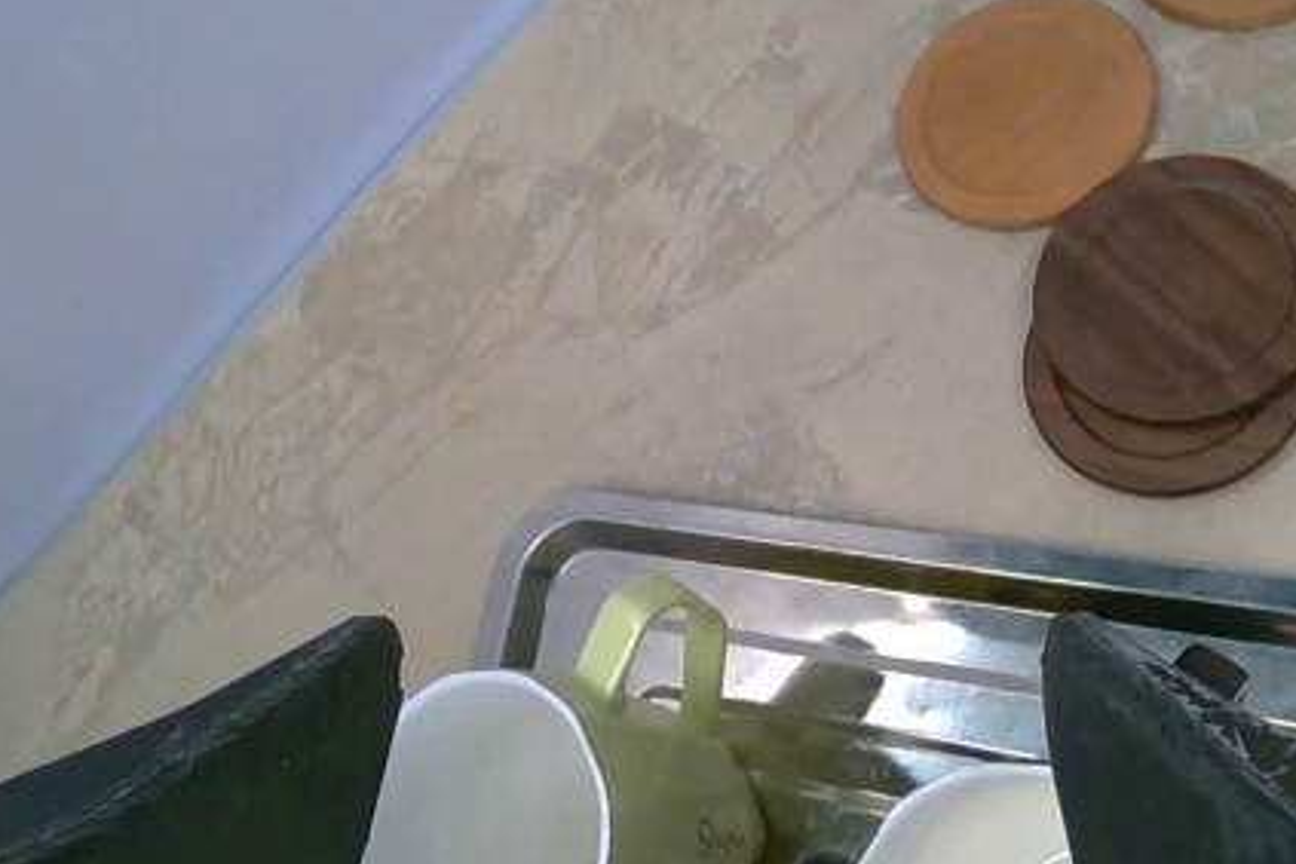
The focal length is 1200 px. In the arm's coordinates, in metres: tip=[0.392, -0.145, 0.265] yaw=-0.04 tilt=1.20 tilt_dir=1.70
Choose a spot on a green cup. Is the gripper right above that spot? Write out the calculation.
Green cup: pixel (556, 828)
Where the gripper would land: (1066, 767)
Gap right in the picture ≈ -0.122 m
Gap up in the picture ≈ -0.018 m
Picture right, in the arm's axes = (cos(yaw), sin(yaw)) = (cos(-0.04), sin(-0.04)) = (0.999, -0.040)
Picture up, in the arm's axes = (-sin(yaw), cos(yaw)) = (0.040, 0.999)
Move = gap right × picture right + gap up × picture up = -0.122 × (0.999, -0.040) + (-0.018) × (0.040, 0.999) = (-0.123, -0.013) m
New position = tip + move = (0.392, -0.145) + (-0.123, -0.013) = (0.269, -0.158) m
Distance to move = √((-0.123)² + (-0.013)²) = 0.124 m
Lined up (within 0.02 m)? 0.124 ≥ 0.02, so no
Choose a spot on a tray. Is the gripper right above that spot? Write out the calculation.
Tray: pixel (1015, 583)
Where the gripper would land: (1066, 767)
Gap right in the picture ≈ -0.011 m
Gap up in the picture ≈ 0.057 m
Picture right, in the arm's axes = (cos(yaw), sin(yaw)) = (cos(-0.04), sin(-0.04)) = (0.999, -0.040)
Picture up, in the arm's axes = (-sin(yaw), cos(yaw)) = (0.040, 0.999)
Move = gap right × picture right + gap up × picture up = -0.011 × (0.999, -0.040) + 0.057 × (0.040, 0.999) = (-0.009, 0.057) m
New position = tip + move = (0.392, -0.145) + (-0.009, 0.057) = (0.383, -0.088) m
Distance to move = √((-0.009)² + 0.057²) = 0.058 m
Lined up (within 0.02 m)? 0.058 ≥ 0.02, so no
